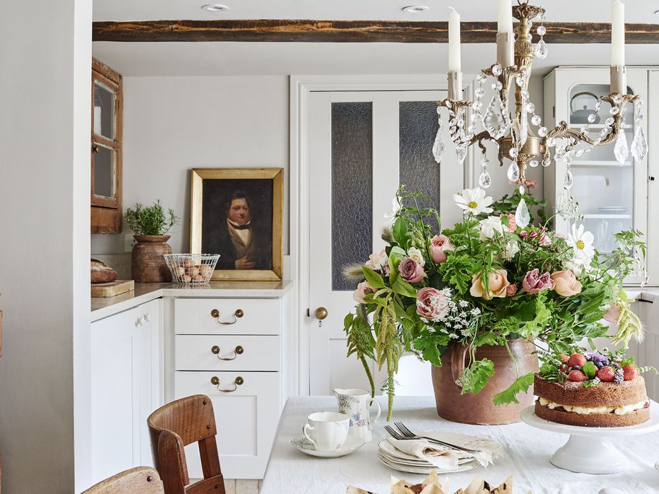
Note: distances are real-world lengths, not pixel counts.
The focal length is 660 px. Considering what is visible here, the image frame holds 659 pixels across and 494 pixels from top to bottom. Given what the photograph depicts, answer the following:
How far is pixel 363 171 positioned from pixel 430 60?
73 cm

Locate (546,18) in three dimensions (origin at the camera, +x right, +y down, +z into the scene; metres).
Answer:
(0.93, -0.98, 2.81)

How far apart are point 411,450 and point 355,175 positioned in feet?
8.74

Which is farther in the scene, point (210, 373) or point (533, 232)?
point (210, 373)

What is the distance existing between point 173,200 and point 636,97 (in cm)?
283

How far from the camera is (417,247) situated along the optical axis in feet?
4.82

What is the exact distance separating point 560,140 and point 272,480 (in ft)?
5.39

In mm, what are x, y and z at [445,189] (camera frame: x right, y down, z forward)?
(662, -332, 3760)

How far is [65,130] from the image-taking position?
6.08 ft

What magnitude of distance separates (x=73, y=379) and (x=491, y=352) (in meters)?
1.16

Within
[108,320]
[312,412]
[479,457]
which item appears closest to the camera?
[479,457]

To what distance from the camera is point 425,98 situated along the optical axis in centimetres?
377

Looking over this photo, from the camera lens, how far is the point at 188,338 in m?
3.19

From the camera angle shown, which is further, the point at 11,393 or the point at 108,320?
the point at 108,320

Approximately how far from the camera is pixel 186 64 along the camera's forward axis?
359 cm

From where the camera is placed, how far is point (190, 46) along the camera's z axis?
3.22 metres

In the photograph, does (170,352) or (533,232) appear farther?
(170,352)

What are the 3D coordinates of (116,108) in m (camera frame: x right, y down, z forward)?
(-1.21, -0.79, 3.76)

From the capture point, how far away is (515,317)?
1340 mm

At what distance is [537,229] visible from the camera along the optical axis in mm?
1437

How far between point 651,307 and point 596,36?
1.37 m

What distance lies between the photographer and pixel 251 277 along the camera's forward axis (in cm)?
379

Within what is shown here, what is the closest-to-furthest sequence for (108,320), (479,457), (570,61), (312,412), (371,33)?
(479,457) < (312,412) < (108,320) < (371,33) < (570,61)
